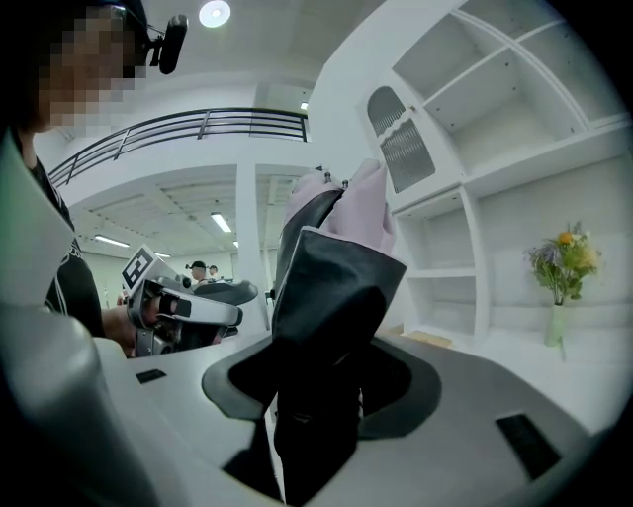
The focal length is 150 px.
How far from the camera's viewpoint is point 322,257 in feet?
0.246

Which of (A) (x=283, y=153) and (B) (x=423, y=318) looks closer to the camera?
(B) (x=423, y=318)

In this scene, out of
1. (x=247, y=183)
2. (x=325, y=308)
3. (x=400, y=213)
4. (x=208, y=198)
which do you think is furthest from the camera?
(x=208, y=198)

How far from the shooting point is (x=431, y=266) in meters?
0.647

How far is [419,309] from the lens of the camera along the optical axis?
0.576 meters

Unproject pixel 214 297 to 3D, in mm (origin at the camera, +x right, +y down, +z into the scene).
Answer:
(-509, 211, 630)

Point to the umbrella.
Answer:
(336,262)

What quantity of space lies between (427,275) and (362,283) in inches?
21.76

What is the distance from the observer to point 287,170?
1839 millimetres

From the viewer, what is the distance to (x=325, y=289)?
0.077 meters

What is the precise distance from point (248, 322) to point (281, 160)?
6.101ft

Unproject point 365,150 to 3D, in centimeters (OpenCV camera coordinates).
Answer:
(38.4, -84.6, 103.4)

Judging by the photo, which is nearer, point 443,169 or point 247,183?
point 443,169

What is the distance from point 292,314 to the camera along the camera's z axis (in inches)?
3.11

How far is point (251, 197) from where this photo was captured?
153.6cm

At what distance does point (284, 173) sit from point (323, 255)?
2.182 meters

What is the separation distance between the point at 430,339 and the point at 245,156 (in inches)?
89.17

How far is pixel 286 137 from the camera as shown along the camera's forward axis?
2006 millimetres
